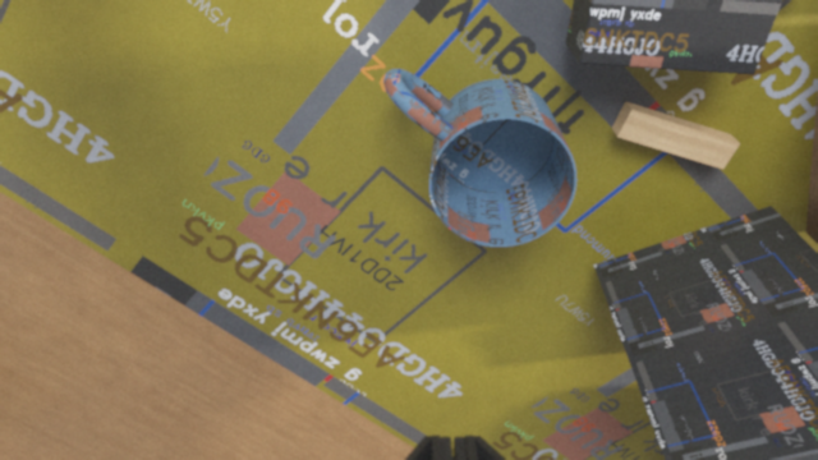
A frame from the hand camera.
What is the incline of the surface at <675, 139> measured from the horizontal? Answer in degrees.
0°.

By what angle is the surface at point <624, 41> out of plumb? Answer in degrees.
90°.

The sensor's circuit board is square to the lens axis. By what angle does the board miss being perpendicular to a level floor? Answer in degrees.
58°.

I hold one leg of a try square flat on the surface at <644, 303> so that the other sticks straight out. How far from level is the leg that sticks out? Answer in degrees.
0°.

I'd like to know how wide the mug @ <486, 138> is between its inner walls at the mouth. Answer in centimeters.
7.3 centimetres.

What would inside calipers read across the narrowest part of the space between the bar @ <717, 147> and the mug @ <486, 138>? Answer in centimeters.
3.2 centimetres.

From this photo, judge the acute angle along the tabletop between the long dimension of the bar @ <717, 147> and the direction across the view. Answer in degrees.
16°.

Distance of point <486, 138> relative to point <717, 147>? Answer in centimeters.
13.1 centimetres.

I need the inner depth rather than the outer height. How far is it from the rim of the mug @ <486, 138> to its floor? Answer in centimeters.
6.1 centimetres.

